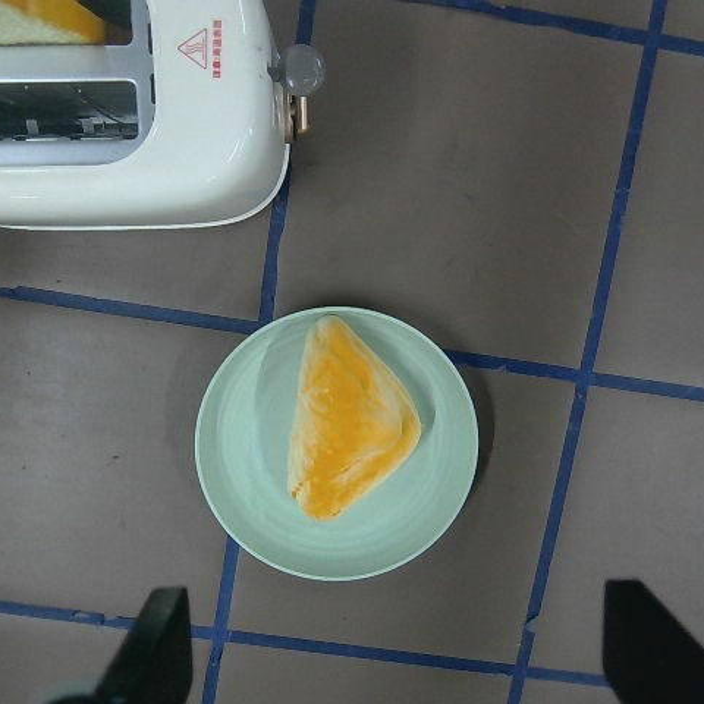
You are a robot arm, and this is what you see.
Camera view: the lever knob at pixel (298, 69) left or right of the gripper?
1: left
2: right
1

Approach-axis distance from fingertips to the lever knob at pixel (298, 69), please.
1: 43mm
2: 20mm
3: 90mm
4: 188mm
4

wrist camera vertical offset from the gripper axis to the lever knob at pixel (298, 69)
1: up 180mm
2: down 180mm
1

